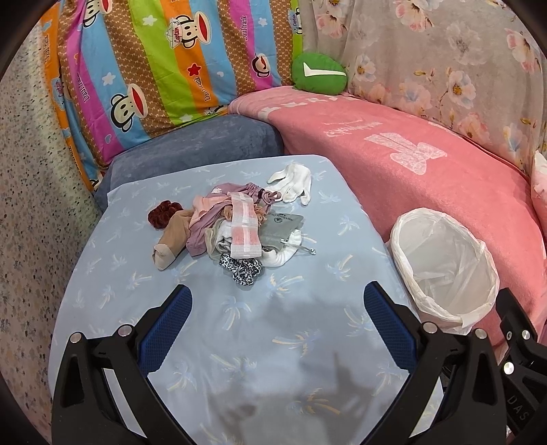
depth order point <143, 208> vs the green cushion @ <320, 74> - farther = the green cushion @ <320, 74>
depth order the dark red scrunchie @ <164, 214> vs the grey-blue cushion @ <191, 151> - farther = the grey-blue cushion
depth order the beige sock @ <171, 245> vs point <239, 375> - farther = the beige sock @ <171, 245>
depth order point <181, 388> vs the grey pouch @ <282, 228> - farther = the grey pouch @ <282, 228>
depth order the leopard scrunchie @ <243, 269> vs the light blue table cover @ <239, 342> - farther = the leopard scrunchie
